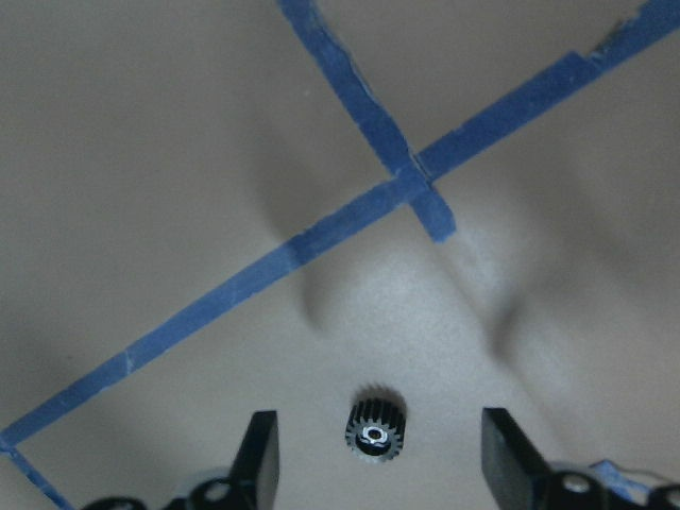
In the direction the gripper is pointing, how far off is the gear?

23mm

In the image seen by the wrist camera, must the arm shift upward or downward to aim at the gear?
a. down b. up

a. down

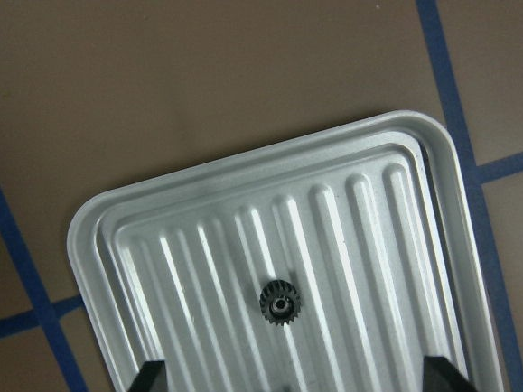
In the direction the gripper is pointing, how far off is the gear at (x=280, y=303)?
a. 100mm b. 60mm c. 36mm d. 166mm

b. 60mm

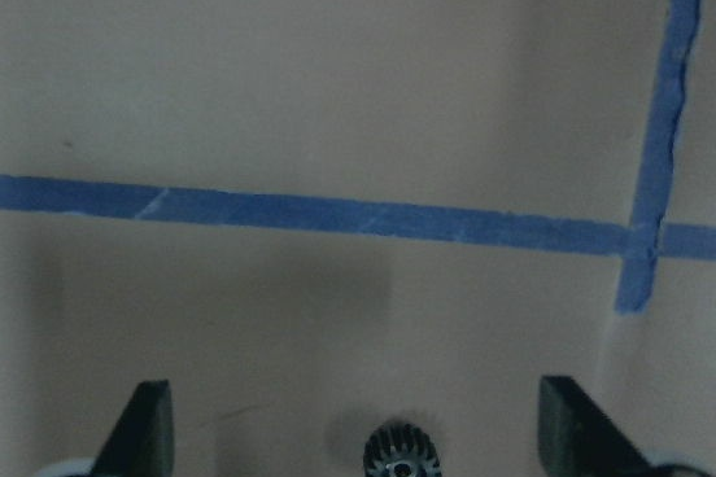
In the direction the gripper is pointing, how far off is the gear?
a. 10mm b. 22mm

a. 10mm

